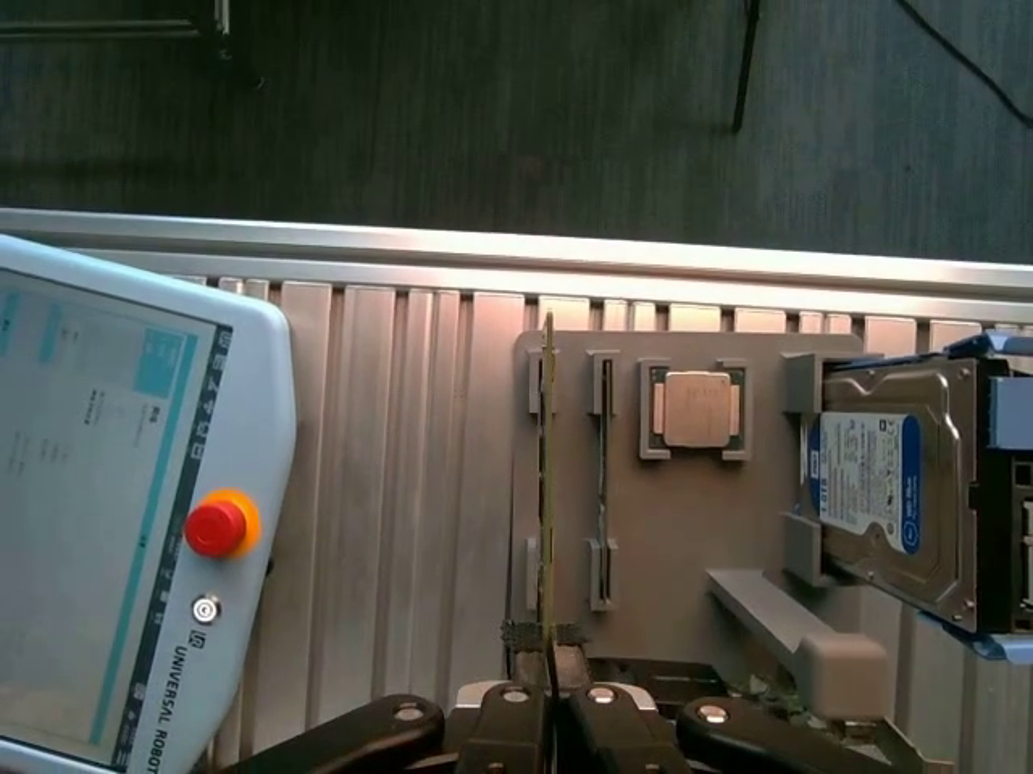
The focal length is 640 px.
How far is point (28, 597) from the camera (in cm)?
36.4
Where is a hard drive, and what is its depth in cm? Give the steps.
Position in the image: (915, 491)
Edges: (916, 357), (916, 607)
Size in the image = 607 - 357 = 250 px
True size ≈ 10.3 cm
Distance from the camera = focal length × true size / size in the image = 640 × 10.3 / 250 = 26.4 cm
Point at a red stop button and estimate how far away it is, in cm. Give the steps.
Position in the image: (217, 524)
Edges: (184, 528), (246, 528)
Size in the image = 246 - 184 = 62 px
True size ≈ 3.1 cm
Distance from the camera = focal length × true size / size in the image = 640 × 3.1 / 62 = 32.0 cm
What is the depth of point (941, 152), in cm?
124.9
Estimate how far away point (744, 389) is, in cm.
36.8
